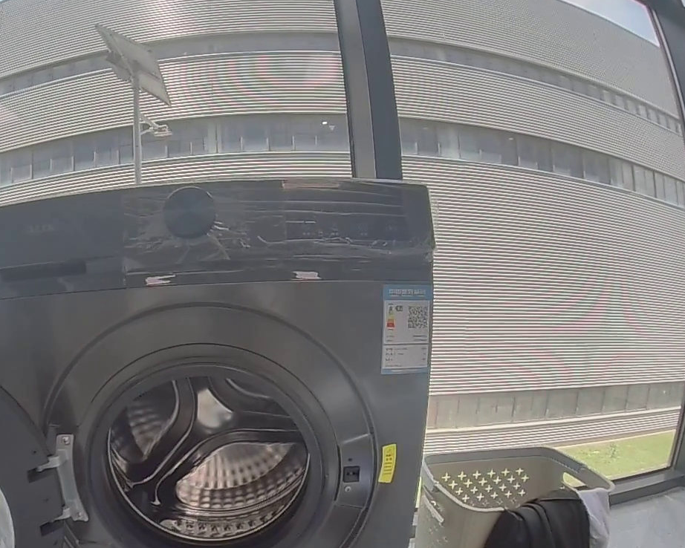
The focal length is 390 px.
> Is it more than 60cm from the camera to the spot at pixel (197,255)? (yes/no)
no
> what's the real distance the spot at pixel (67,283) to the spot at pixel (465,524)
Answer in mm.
about 726mm
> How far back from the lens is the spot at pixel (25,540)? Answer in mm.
about 271mm
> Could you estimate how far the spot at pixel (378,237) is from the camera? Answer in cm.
about 48.1cm
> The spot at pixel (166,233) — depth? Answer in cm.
about 41.3cm
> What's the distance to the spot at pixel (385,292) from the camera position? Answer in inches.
about 19.2in
